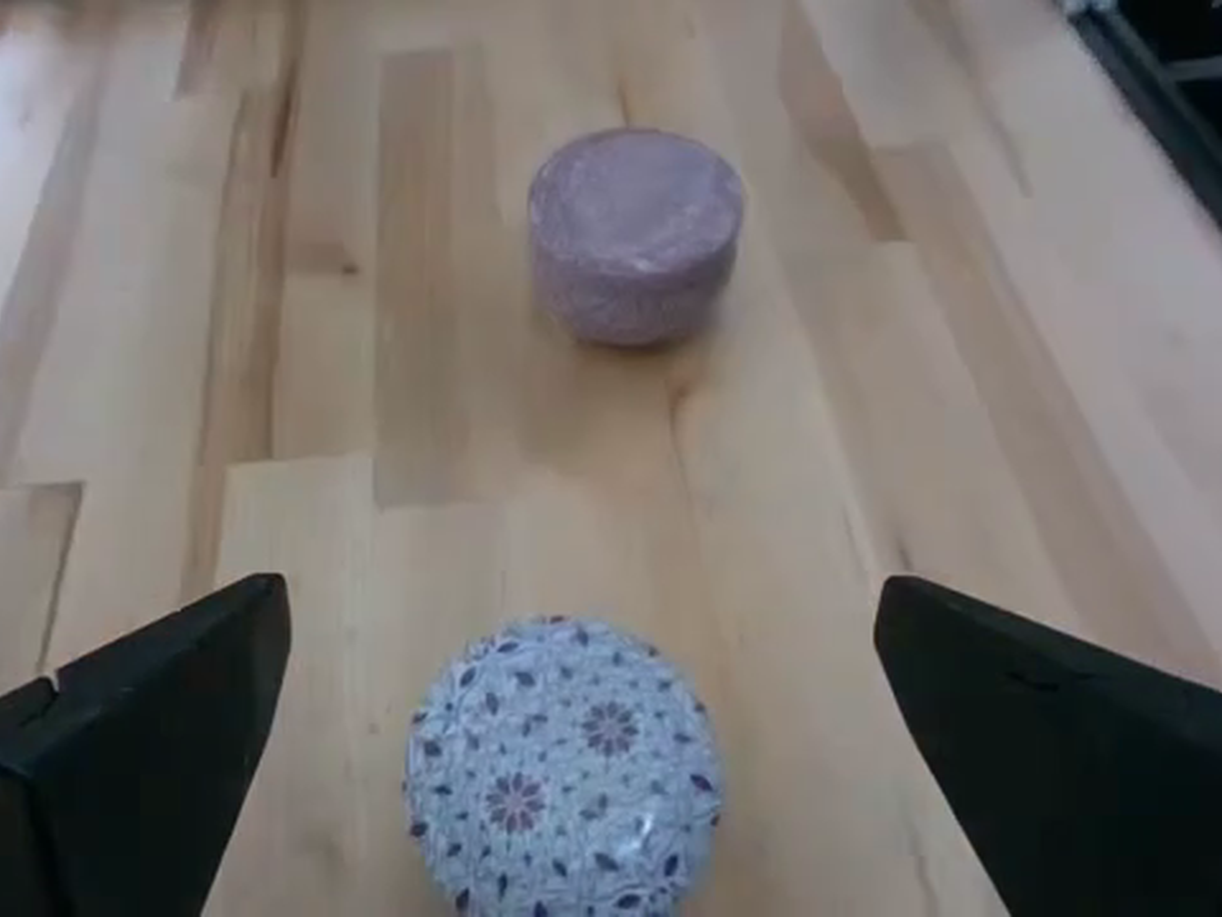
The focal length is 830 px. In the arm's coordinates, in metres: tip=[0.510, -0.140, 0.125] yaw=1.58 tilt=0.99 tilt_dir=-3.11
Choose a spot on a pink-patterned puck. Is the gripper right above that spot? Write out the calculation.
Pink-patterned puck: pixel (635, 192)
Spot straight below the gripper: (582, 744)
Error right in the image ≈ 0.022 m
Error up in the image ≈ 0.150 m
Image right, in the arm's axes = (cos(yaw), sin(yaw)) = (cos(1.58), sin(1.58)) = (-0.009, 1.000)
Image up, in the arm's axes = (-sin(yaw), cos(yaw)) = (-1.000, -0.009)
Move = error right · image right + error up · image up = 0.022 · (-0.009, 1.000) + 0.150 · (-1.000, -0.009) = (-0.150, 0.021) m
Target = tip + move = (0.510, -0.140) + (-0.150, 0.021) = (0.360, -0.119) m
Distance to move = √((-0.150)² + 0.021²) = 0.151 m
Lined up (within 0.02 m)? 0.151 ≥ 0.02, so no
